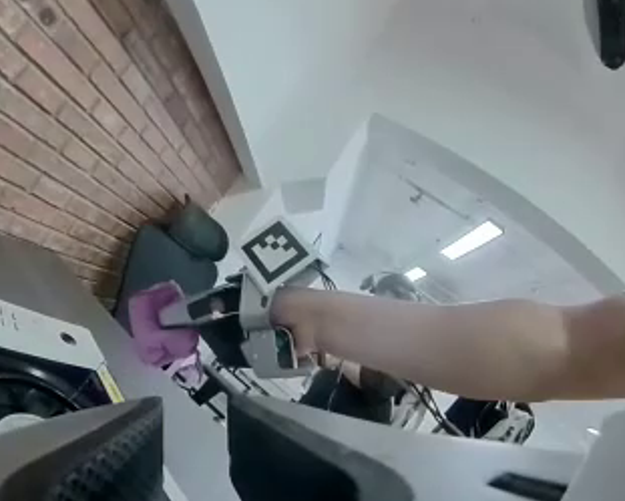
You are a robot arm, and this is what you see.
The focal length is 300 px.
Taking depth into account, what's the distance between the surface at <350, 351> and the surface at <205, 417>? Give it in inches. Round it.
16
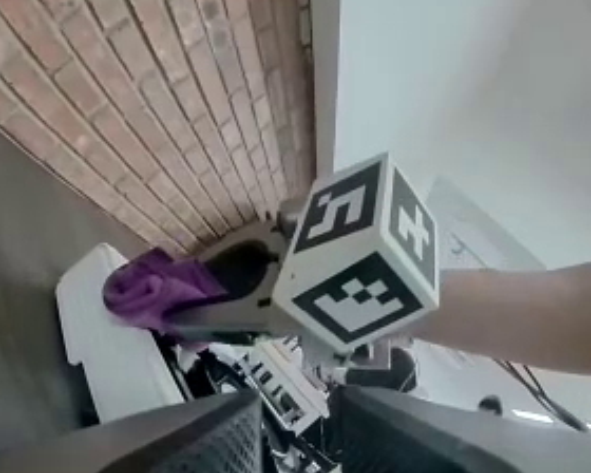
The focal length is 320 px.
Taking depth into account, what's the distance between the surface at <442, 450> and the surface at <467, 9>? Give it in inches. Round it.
57
